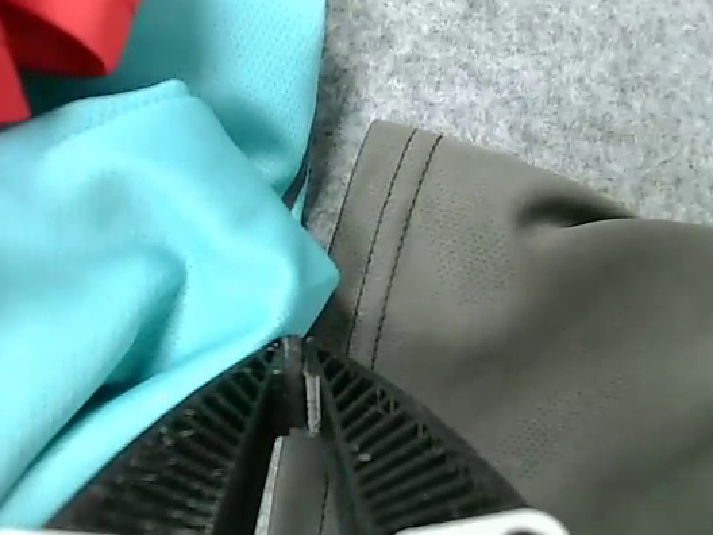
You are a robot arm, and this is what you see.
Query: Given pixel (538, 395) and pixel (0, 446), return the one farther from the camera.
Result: pixel (538, 395)
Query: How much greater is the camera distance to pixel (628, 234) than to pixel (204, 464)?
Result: 6.9 cm
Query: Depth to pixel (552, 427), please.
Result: 15.7 cm
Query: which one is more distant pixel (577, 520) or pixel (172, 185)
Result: pixel (577, 520)
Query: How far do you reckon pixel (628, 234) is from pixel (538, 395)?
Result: 4.6 cm
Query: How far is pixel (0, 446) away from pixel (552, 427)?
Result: 12.2 cm
